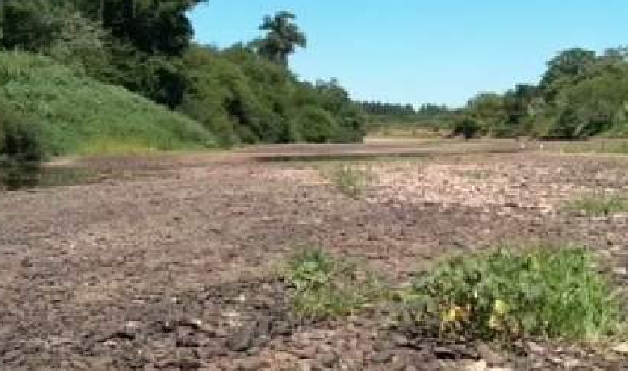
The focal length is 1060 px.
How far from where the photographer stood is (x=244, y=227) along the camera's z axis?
12.9 metres

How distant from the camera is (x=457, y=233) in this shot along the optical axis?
11.9 m

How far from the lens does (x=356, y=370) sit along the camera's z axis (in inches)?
245

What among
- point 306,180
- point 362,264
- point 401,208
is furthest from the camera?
point 306,180

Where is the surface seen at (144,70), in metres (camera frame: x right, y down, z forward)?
(-10.52, -7.10, 67.00)

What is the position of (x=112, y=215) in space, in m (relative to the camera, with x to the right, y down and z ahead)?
(-2.81, 0.43, 14.94)

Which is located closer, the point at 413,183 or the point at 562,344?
the point at 562,344

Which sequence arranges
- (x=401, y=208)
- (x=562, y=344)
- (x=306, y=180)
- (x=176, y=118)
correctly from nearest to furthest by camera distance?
(x=562, y=344)
(x=401, y=208)
(x=306, y=180)
(x=176, y=118)

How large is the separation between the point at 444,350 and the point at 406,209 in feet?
27.6

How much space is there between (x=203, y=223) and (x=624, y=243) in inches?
208

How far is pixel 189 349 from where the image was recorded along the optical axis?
6902 millimetres

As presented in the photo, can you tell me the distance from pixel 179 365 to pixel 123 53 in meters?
62.5

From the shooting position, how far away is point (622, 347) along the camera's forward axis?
6.51 meters

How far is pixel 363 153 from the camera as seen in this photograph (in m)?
49.5

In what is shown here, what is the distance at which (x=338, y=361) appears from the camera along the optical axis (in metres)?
6.43

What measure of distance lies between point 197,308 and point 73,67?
51579mm

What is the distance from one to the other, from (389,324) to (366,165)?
2223cm

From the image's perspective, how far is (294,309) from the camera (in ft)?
25.3

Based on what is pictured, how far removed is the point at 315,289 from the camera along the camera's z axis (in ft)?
27.1

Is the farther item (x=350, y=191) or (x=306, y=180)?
(x=306, y=180)

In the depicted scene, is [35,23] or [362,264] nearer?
[362,264]

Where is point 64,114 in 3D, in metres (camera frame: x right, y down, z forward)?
(-11.25, -3.18, 48.54)

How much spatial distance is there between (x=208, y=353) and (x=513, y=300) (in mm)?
1977
